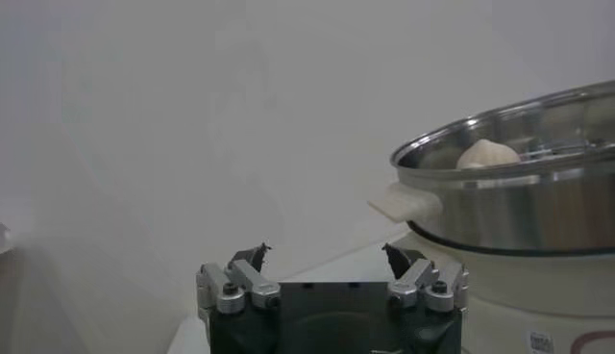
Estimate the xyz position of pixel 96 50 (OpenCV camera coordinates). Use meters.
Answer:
(-0.356, -0.214, 0.524)

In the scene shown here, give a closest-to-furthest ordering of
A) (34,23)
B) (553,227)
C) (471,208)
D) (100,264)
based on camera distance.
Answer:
(553,227), (471,208), (34,23), (100,264)

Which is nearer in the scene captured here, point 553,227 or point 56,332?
point 553,227

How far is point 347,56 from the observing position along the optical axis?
1.992 feet

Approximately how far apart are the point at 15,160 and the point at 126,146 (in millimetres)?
175

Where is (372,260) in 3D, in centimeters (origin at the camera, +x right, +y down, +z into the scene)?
(12.4, 16.0, 61.9)

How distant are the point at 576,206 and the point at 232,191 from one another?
51.6cm

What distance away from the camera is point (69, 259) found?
574 millimetres

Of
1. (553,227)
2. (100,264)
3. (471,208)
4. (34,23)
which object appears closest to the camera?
(553,227)

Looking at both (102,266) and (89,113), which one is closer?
(89,113)

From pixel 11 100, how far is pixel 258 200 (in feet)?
1.434

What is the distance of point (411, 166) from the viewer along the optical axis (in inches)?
15.38

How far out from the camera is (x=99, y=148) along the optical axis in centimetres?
55.0

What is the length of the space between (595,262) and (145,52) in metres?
0.640

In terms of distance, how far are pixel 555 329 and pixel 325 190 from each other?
1.447 feet

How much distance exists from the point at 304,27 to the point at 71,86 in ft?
1.357

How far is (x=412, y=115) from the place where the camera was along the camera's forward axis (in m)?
0.654

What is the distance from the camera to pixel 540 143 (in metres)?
0.413

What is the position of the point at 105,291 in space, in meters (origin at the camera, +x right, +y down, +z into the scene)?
(-0.388, 0.216, 0.596)

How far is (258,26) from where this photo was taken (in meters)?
0.568

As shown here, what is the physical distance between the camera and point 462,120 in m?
0.436

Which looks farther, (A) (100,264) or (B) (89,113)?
(A) (100,264)

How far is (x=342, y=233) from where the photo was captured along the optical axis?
67.0cm
